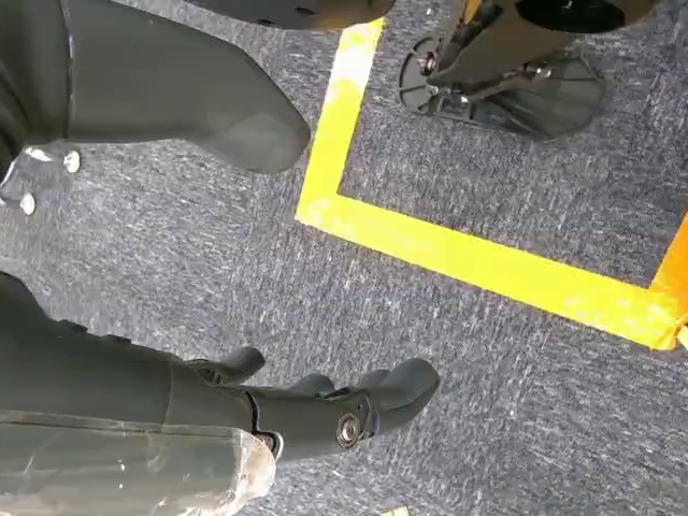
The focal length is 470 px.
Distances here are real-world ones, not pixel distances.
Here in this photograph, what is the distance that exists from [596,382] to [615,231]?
0.201 metres

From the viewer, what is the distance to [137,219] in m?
0.969

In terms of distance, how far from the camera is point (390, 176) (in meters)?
0.738

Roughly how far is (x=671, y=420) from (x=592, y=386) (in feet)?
0.302

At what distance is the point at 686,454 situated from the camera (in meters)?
0.604

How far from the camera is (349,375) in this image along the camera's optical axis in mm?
789

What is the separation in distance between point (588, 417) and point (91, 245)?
1.020 m

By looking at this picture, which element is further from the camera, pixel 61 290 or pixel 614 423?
pixel 61 290

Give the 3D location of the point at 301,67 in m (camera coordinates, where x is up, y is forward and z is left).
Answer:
(0.324, 0.787, 0.074)

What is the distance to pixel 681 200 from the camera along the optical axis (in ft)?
1.931

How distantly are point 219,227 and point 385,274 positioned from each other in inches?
13.44

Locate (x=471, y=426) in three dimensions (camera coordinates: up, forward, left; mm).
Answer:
(-254, 712, -191)

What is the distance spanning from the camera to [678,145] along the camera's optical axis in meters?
0.586

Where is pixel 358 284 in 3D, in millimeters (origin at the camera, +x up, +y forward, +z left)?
(-44, 772, -22)

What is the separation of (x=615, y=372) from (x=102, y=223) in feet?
3.302

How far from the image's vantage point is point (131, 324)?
0.997m

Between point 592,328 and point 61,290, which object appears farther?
point 61,290

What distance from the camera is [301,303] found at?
0.818 meters

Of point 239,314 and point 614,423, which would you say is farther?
point 239,314

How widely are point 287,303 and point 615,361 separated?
0.502 meters

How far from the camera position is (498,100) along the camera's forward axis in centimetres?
64.5
